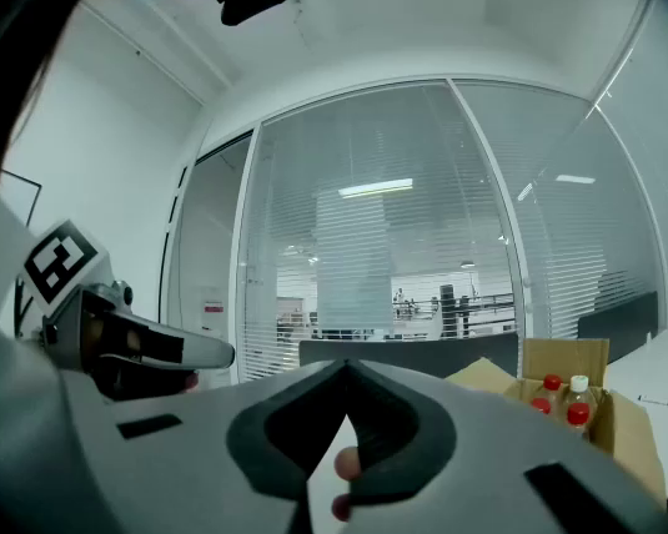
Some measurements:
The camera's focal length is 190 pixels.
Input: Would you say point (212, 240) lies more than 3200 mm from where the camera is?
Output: No
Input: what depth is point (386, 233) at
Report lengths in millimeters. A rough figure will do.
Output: 751 mm
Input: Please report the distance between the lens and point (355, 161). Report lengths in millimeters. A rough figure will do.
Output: 845 mm
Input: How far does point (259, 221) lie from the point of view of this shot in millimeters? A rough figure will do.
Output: 978 mm
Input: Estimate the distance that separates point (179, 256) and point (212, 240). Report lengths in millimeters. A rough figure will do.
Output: 467 mm
